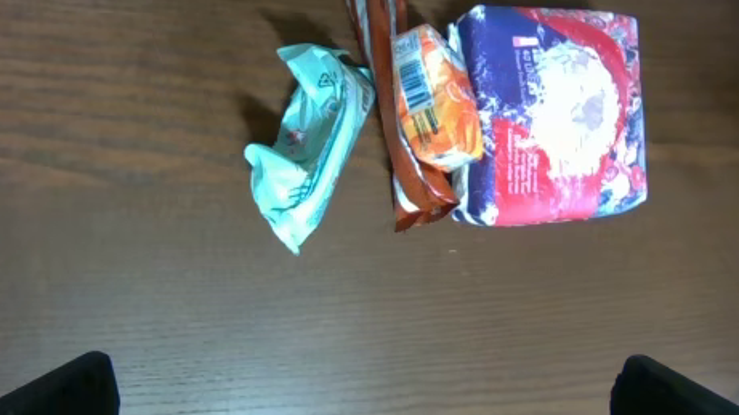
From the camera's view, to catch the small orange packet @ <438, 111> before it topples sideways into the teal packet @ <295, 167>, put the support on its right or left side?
left

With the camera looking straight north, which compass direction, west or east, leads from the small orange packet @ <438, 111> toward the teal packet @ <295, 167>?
west

